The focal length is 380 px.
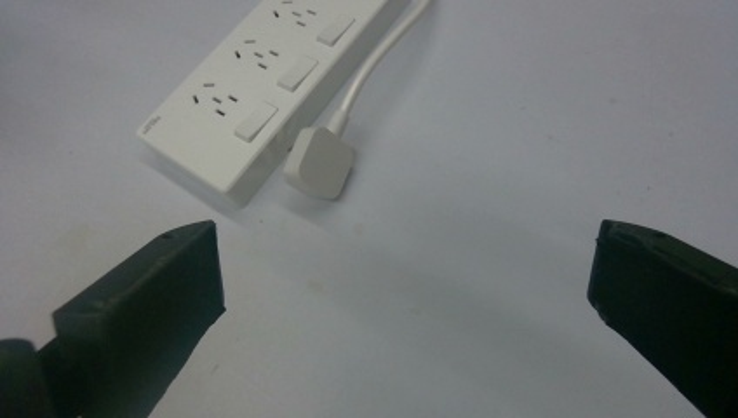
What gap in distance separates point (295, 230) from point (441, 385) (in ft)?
0.39

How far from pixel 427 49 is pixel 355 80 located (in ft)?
0.24

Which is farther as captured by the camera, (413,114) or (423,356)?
(413,114)

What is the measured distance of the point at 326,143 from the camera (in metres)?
0.22

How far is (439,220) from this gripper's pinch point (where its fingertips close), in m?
0.12

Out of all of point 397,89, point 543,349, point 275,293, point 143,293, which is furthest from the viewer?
point 397,89

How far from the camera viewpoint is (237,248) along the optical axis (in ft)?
0.76

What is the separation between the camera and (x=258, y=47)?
0.867 ft

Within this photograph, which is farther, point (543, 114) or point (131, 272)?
point (543, 114)

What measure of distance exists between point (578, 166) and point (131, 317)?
24.0cm

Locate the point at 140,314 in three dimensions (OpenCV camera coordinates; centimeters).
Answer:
(-3.8, 1.8, 6.3)

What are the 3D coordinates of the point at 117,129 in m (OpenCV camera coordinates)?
(-0.188, -0.059, 0.282)

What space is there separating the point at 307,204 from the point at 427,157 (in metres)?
0.08

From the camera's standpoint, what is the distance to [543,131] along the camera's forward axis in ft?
0.79

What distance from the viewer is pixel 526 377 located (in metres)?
0.19

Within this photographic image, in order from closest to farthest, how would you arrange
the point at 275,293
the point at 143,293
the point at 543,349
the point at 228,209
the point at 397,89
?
the point at 143,293 → the point at 543,349 → the point at 275,293 → the point at 228,209 → the point at 397,89

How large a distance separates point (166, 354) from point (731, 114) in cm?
31.8

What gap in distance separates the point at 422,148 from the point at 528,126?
7.0cm

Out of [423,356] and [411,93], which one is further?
[411,93]

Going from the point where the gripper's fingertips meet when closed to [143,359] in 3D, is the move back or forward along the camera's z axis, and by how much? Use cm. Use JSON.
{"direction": "back", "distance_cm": 4.8}

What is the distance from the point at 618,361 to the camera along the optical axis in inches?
7.35

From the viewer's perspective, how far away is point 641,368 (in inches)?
7.27

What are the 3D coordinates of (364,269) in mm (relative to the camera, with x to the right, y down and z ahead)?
(-2, 35, 219)

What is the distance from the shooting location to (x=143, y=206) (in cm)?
25.2

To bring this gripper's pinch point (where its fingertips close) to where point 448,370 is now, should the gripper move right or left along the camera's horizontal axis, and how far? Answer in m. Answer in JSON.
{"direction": "right", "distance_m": 0.032}

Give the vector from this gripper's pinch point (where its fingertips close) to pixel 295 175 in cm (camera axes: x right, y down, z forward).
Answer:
(-5.0, -2.5, 9.9)

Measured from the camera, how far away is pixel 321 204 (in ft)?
0.78
